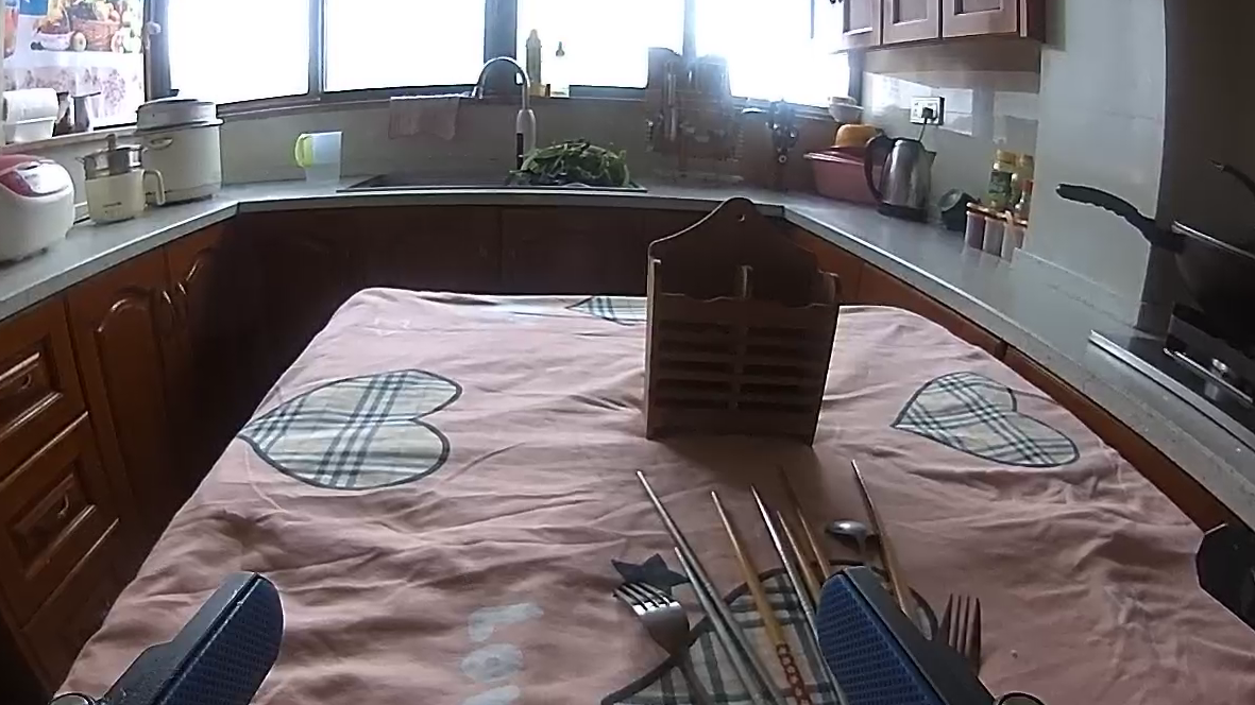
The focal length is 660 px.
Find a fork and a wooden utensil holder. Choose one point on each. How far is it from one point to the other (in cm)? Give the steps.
Fork: at (660, 611), depth ≈ 31.1 cm
Wooden utensil holder: at (743, 314), depth ≈ 46.8 cm
Gap across the image ≈ 18.7 cm
Depth gap = 46.8 - 31.1 = 15.7 cm
Total distance = √(gap across the image² + depth gap²) = √(18.7² + 15.7²) = 24.4 cm
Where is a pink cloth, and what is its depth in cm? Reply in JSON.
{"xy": [459, 640], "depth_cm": 30.5}
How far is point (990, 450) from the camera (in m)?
0.474
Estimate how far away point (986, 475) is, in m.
0.438
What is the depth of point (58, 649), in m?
0.843
